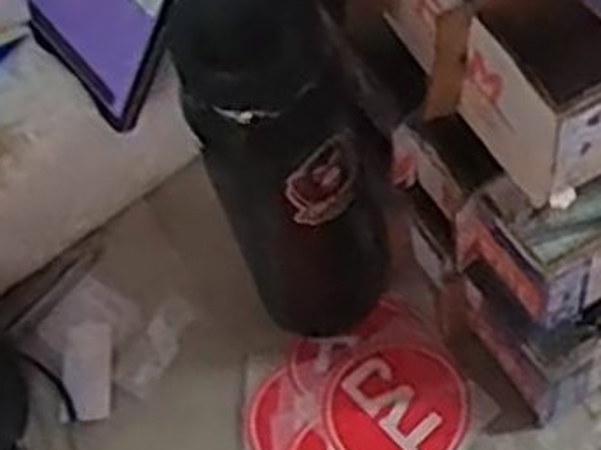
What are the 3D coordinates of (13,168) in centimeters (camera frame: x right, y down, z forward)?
(-16.5, -3.3, 67.8)

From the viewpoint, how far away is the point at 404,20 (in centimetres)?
57.4

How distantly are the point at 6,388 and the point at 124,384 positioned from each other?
7.5 centimetres

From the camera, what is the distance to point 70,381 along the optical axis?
723mm

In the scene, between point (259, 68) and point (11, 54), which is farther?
point (11, 54)

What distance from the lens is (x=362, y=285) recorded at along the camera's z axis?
0.73 m

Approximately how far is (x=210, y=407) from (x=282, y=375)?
0.05 meters

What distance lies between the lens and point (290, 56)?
50.3cm

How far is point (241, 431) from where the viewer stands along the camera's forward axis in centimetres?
67.8

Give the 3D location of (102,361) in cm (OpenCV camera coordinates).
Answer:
(-12.2, 8.5, 72.4)

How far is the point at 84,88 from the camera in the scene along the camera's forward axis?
707 mm

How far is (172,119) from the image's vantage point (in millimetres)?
714

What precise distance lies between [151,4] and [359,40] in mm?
118

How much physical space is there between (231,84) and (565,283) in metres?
0.19

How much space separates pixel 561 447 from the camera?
2.130ft

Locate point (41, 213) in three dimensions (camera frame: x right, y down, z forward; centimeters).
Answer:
(-15.4, -0.7, 70.4)

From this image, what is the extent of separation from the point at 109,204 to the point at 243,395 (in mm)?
153

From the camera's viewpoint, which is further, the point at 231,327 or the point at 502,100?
the point at 231,327

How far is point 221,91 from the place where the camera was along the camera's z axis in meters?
0.51

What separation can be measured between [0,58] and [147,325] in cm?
18.4
